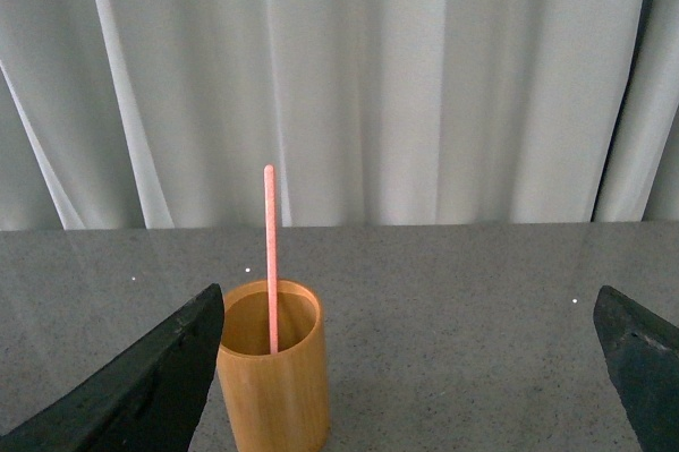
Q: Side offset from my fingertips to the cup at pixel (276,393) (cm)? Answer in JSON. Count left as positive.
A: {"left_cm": 6.6}
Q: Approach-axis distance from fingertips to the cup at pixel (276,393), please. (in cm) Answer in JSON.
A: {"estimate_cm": 11.7}
